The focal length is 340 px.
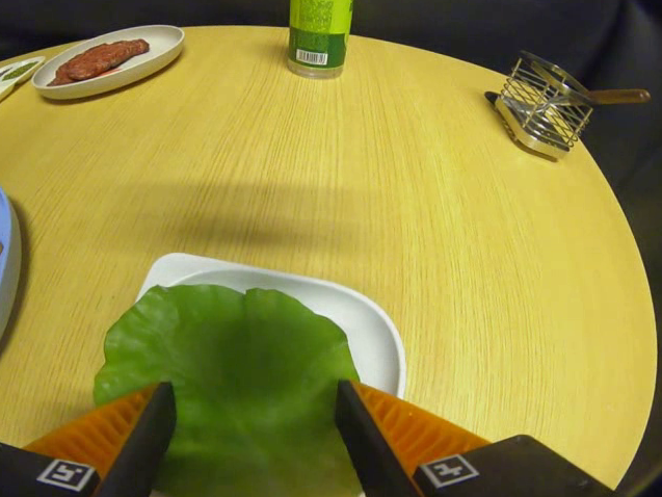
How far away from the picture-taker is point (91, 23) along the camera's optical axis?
14.59 inches

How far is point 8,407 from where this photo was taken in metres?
0.101

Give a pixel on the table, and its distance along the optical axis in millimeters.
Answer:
(470, 213), 239 millimeters

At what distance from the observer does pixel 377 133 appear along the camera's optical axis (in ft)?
0.904

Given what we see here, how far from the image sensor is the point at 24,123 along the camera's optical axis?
230 millimetres

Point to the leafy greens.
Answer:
(236, 390)

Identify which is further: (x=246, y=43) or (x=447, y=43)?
(x=447, y=43)

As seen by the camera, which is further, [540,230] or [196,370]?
[540,230]

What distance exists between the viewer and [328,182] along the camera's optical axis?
0.754 ft

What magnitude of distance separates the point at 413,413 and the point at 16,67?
70.1 centimetres

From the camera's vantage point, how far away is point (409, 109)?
314 millimetres

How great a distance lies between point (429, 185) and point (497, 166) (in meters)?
0.097

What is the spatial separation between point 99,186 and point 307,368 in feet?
0.644

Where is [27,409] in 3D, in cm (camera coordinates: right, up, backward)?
(-15.3, -9.9, -10.5)

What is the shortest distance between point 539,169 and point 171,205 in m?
0.349

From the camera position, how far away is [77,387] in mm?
123

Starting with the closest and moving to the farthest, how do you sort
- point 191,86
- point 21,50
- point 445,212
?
point 445,212 → point 191,86 → point 21,50

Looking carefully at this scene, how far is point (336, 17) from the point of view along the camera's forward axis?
0.247 m

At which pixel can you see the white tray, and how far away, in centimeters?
(366, 317), 16.4 centimeters

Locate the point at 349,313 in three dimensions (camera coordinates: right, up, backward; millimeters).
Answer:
(10, -36, -164)
